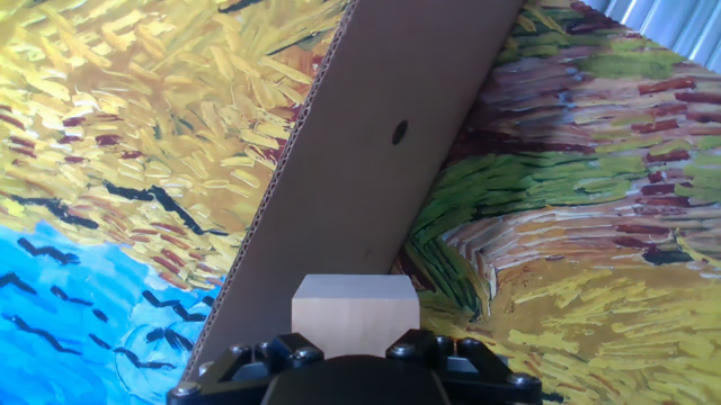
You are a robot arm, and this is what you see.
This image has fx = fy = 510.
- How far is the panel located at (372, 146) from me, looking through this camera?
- Estimated at 369 mm.
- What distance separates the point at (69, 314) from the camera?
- 560 mm from the camera.
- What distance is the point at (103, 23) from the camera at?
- The depth is 518 mm.
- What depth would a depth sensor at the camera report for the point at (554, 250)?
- Close to 545 mm.
